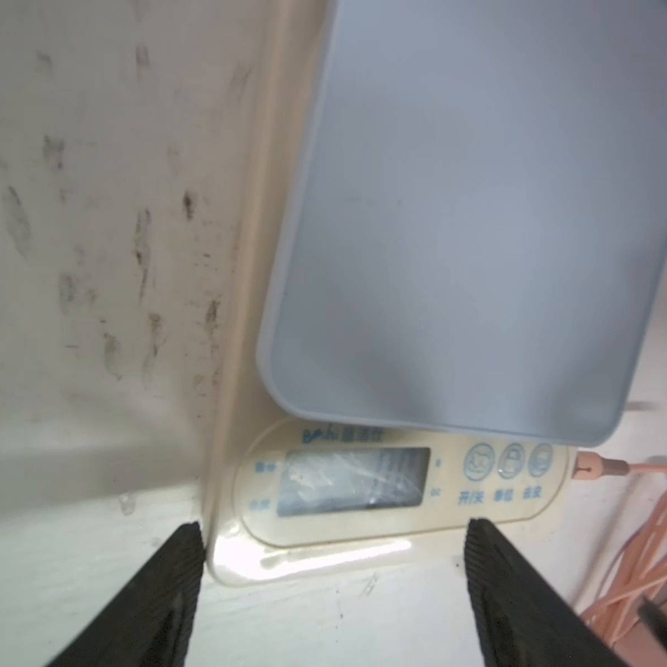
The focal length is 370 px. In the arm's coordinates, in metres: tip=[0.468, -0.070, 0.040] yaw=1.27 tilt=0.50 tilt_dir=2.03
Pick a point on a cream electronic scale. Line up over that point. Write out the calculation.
Cream electronic scale: pixel (387, 520)
Spot straight below the gripper: (326, 518)
Gap right in the image ≈ 0.021 m
Gap up in the image ≈ -0.006 m
Image right, in the arm's axes = (cos(yaw), sin(yaw)) = (cos(1.27), sin(1.27)) = (0.296, 0.955)
Image up, in the arm's axes = (-sin(yaw), cos(yaw)) = (-0.955, 0.296)
Move = gap right * image right + gap up * image up = 0.021 * (0.296, 0.955) + (-0.006) * (-0.955, 0.296) = (0.012, 0.018) m
Goal = tip + move = (0.468, -0.070) + (0.012, 0.018) = (0.480, -0.052) m
Distance to move = sqrt(0.012^2 + 0.018^2) = 0.022 m
Lined up before the move (within 0.02 m)? 0.022 >= 0.02, so no
